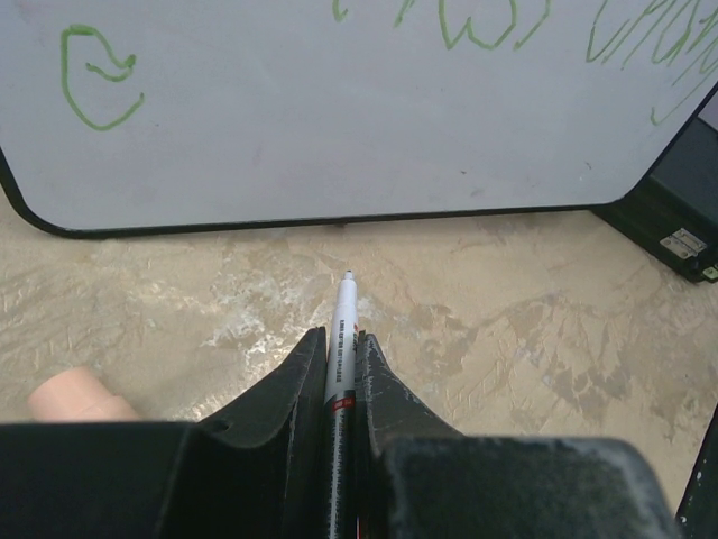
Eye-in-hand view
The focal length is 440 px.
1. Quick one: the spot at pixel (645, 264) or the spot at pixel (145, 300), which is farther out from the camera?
The spot at pixel (645, 264).
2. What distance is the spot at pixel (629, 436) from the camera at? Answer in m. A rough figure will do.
It's roughly 0.31 m from the lens.
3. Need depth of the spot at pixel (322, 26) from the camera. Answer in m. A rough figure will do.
About 0.18 m.
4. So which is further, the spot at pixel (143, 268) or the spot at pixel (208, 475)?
It would be the spot at pixel (143, 268).
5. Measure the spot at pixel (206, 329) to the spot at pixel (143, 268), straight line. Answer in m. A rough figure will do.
Estimated: 0.05 m.
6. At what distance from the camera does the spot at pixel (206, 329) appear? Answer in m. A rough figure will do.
About 0.23 m.
